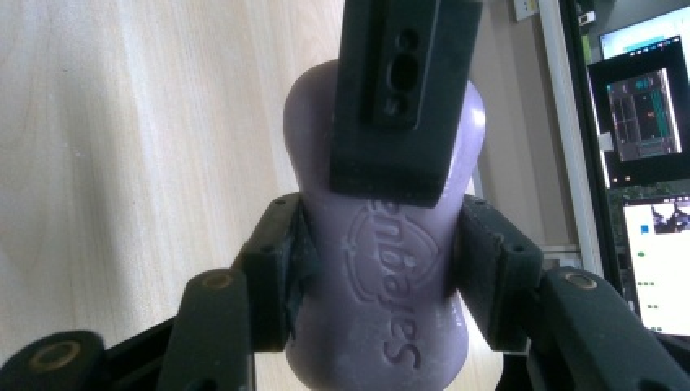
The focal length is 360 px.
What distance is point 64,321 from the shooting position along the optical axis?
136 millimetres

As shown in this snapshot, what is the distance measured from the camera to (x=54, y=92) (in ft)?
0.469

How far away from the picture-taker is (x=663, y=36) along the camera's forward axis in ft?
3.326

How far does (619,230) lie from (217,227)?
1314 mm

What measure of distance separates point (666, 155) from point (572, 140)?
0.270m

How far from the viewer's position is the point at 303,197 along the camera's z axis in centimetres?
8.6

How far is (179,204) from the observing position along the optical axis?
179mm

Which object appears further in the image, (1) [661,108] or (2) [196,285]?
(1) [661,108]

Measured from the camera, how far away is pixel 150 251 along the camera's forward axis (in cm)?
16.5

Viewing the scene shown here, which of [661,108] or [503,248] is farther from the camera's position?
[661,108]

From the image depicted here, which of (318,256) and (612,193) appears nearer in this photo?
(318,256)

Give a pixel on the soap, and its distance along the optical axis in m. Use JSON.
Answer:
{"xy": [383, 253], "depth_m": 0.081}

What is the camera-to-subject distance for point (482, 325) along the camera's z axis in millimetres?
78

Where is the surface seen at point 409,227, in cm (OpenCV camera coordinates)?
(1.5, 0.7, 8.0)

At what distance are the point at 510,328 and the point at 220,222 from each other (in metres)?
0.161

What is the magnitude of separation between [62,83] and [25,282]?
0.262ft

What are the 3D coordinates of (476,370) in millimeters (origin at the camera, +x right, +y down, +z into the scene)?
(182, 243, 487)

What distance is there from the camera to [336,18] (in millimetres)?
313
